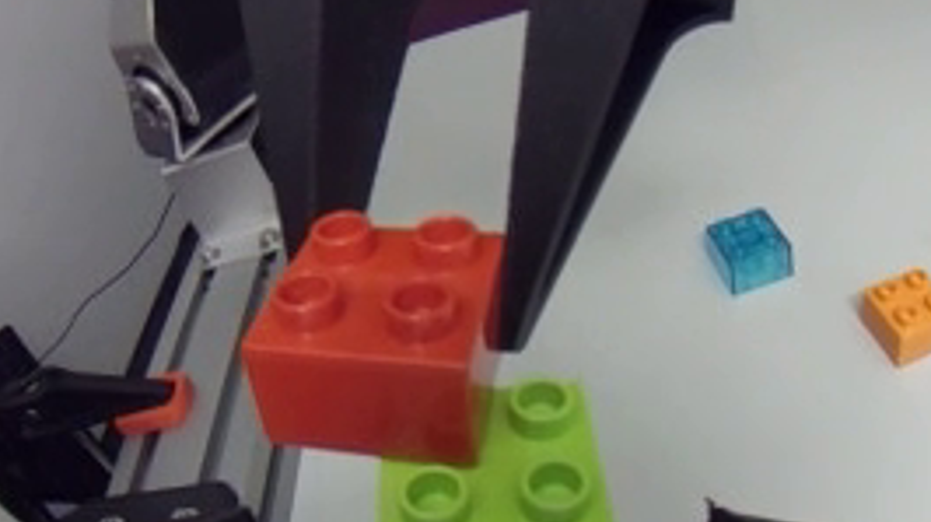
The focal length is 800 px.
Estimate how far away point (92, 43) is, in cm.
133.7
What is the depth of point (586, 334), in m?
0.37
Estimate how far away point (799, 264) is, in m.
0.36
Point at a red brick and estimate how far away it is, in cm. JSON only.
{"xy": [376, 331], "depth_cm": 10.8}
